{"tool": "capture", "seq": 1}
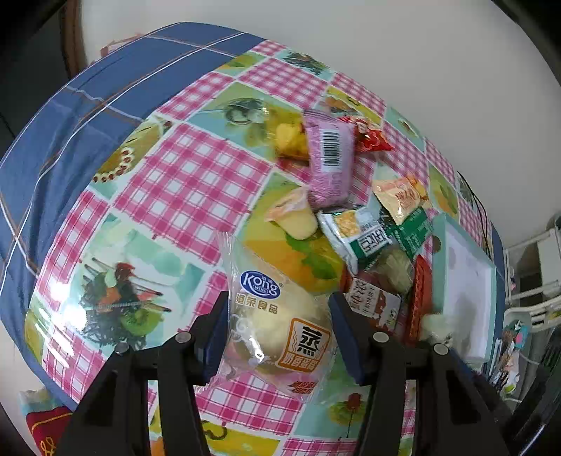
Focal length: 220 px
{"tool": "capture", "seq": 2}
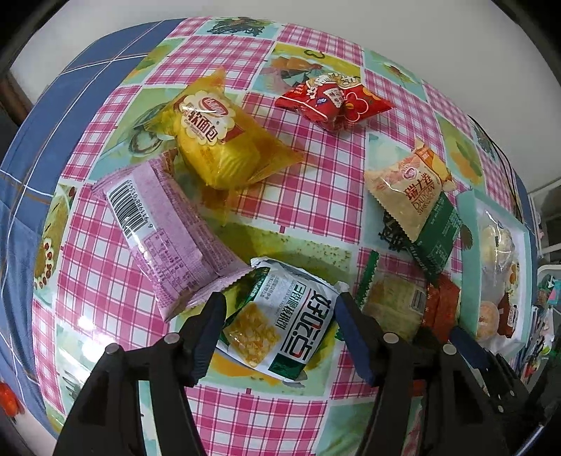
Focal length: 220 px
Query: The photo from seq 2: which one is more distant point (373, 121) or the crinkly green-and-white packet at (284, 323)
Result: Point (373, 121) is more distant.
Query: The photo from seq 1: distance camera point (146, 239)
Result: Depth: 16.7cm.
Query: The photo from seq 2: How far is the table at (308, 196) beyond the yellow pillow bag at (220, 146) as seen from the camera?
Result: Roughly 5.1cm farther from the camera.
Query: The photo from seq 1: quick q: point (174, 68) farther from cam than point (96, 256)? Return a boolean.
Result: true
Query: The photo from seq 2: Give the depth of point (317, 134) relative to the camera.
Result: Point (317, 134) sits about 17.6cm away.
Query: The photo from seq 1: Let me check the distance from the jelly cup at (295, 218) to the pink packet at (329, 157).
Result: Close to 6.4cm.
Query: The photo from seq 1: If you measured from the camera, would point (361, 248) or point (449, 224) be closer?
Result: Point (361, 248), it seems.
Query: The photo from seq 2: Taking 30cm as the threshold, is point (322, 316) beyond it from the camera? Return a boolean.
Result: false
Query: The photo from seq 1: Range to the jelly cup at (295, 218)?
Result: Somewhere near 18.2cm.
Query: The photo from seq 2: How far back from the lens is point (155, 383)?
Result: Close to 4.6cm.
